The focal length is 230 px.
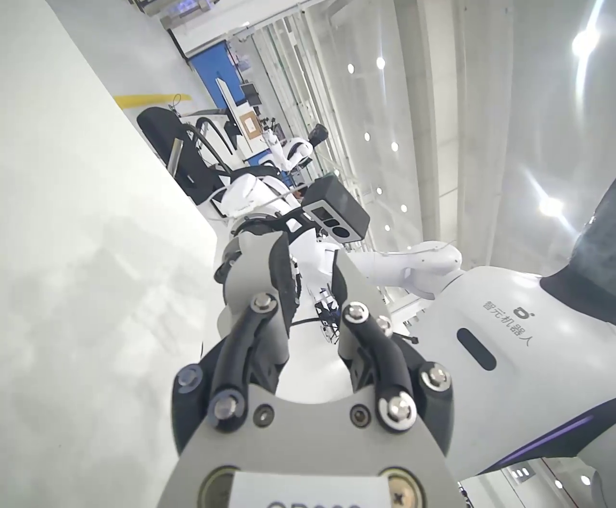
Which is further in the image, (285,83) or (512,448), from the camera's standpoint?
(285,83)

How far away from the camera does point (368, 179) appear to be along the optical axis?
5858mm

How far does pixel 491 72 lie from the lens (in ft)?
7.983

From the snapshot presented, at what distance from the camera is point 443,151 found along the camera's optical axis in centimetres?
360.4

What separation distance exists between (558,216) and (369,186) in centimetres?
400.3

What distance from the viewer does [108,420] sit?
0.655 ft

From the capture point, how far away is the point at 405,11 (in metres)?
2.962

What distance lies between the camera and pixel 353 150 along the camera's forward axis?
221.53 inches

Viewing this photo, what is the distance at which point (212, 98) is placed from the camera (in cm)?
496.7

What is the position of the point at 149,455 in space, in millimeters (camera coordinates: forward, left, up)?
(217, 168, -206)

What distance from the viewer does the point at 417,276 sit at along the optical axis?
518 millimetres

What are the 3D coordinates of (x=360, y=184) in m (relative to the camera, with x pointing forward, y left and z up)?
(6.056, -1.264, 1.820)

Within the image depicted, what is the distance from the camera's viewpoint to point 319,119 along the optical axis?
17.715ft

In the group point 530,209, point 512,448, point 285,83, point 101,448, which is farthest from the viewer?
point 285,83

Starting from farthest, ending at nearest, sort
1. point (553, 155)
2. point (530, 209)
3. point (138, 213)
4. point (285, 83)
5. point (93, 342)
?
point (285, 83) → point (530, 209) → point (553, 155) → point (138, 213) → point (93, 342)

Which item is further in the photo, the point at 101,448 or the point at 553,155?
the point at 553,155

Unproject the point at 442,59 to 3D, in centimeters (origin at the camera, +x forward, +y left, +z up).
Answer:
(283.0, -170.0, 255.0)

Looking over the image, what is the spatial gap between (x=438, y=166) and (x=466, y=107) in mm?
904

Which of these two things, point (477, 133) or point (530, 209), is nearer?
point (530, 209)

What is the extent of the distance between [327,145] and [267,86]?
6.243 feet

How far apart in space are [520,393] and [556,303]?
14.7cm

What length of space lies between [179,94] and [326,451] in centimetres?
420.9

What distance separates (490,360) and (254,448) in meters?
0.388
